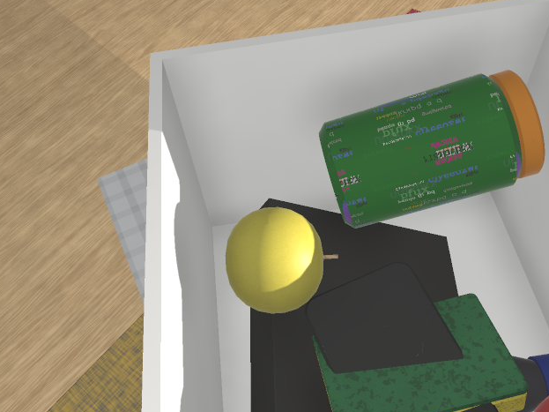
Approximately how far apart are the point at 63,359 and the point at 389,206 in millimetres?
962

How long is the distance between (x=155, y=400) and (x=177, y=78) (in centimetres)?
24.5

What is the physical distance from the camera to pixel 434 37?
0.419 meters

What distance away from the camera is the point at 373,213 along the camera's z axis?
0.405m

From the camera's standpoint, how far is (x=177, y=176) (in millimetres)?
400

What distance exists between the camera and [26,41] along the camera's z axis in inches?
70.67

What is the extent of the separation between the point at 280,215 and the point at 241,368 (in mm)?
199

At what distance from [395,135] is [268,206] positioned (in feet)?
0.348

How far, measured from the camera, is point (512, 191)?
20.70 inches

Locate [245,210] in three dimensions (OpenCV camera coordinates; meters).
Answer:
(-0.029, 0.004, 0.564)

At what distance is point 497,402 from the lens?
11.95 inches

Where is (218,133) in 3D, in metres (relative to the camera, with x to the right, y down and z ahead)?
(-0.047, -0.060, 0.472)

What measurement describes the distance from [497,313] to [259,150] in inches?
9.90

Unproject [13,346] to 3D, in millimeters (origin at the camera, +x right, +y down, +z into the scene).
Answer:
(-551, 296, 1174)

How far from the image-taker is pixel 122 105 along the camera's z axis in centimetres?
158.0

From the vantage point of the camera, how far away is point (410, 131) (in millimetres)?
385

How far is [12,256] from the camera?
1.309 m

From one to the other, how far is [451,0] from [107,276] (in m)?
1.284
